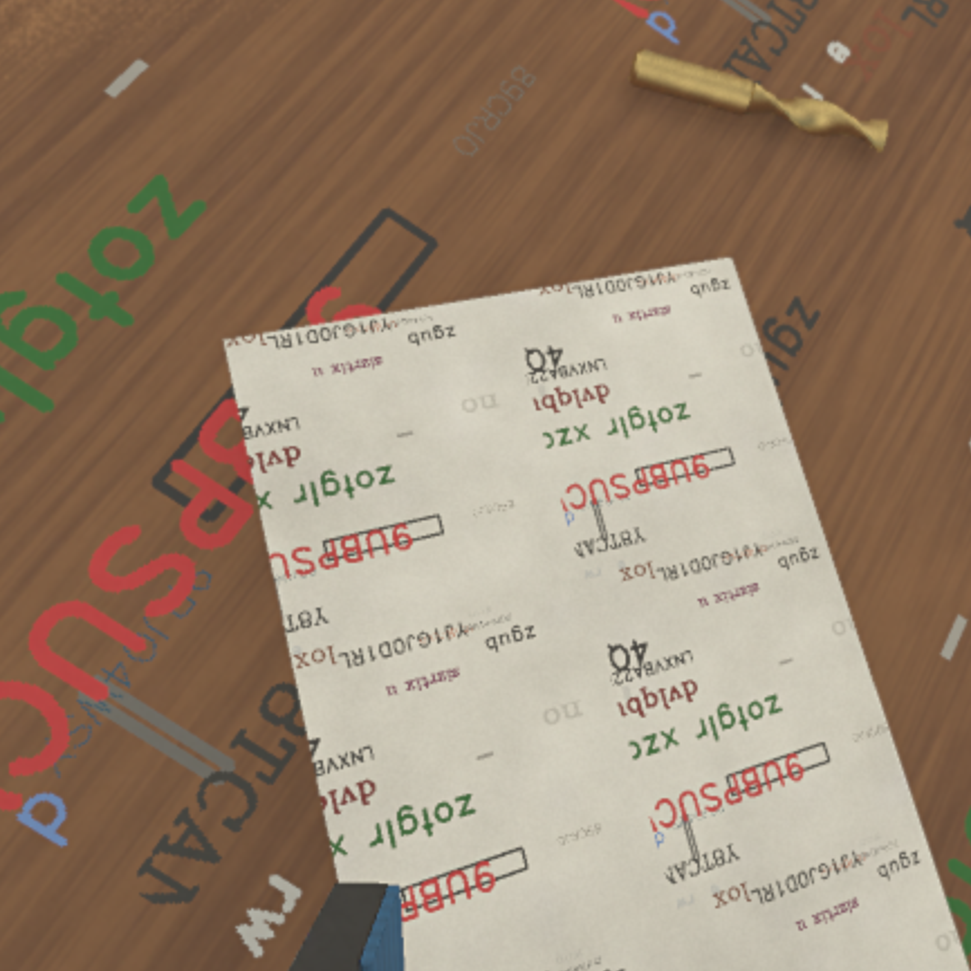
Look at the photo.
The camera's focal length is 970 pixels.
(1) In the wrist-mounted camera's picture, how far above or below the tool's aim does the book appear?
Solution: 0.4 centimeters up
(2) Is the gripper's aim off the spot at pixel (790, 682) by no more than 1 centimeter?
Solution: nope
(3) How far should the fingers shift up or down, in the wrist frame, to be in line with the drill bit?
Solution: 15.8 centimeters up
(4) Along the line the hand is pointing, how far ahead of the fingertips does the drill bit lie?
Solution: 22.6 centimeters
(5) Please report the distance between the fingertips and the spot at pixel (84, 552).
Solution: 19.3 centimeters
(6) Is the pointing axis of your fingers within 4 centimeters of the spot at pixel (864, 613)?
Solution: nope
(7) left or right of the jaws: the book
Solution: left
